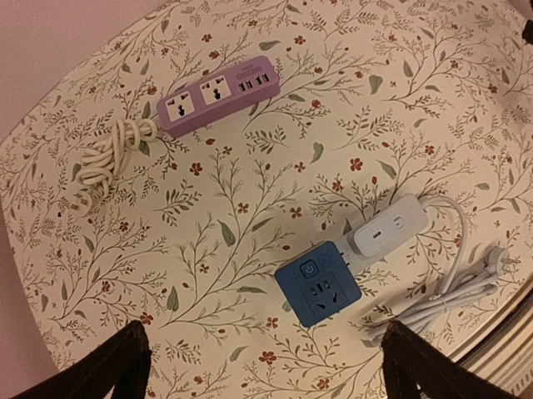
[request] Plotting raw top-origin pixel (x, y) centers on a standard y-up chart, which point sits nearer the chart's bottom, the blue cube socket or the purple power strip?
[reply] The purple power strip
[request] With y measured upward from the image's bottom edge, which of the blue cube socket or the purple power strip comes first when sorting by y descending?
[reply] The purple power strip
